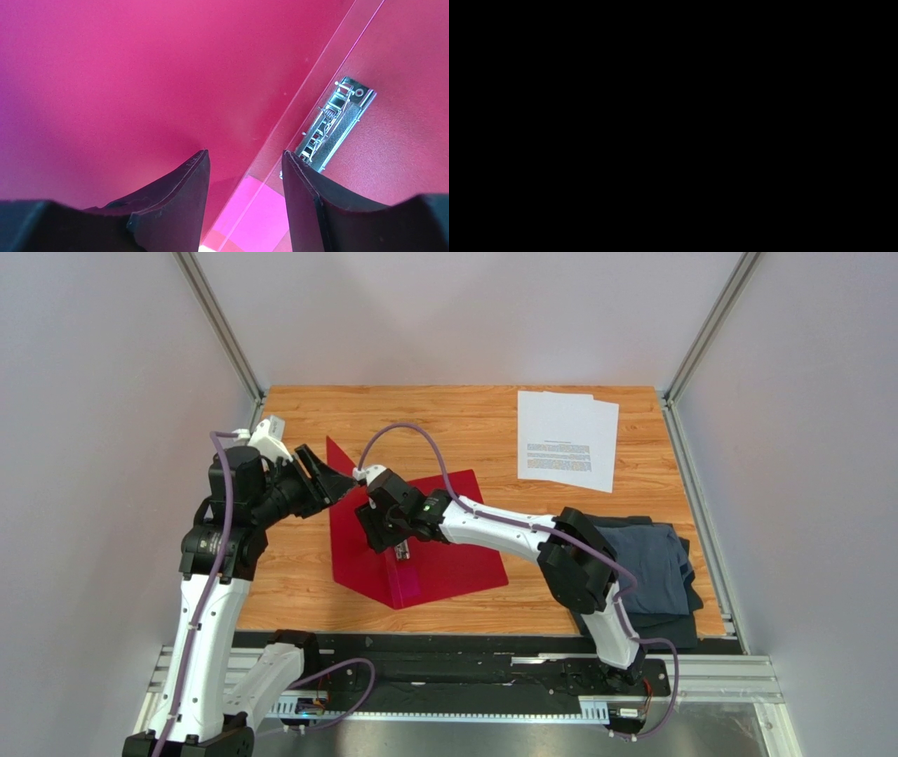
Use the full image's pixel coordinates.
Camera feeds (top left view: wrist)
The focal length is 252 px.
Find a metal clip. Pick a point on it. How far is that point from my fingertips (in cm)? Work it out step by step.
Where the fingertips would meet: pixel (244, 156), depth: about 14.9 cm
Metal clip: pixel (336, 125), depth: about 20.4 cm
Forward = object depth - fingertip depth = 20.4 - 14.9 = 5.5 cm
Right of the fingertips: about 7.5 cm
Down from the fingertips: about -1.9 cm
Total distance = sqrt(forward^2 + right^2 + down^2) = sqrt(5.5^2 + 7.5^2 + (-1.9)^2) = 9.5 cm
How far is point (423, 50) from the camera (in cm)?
18.1
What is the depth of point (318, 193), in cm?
8.2
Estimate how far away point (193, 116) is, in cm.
23.4
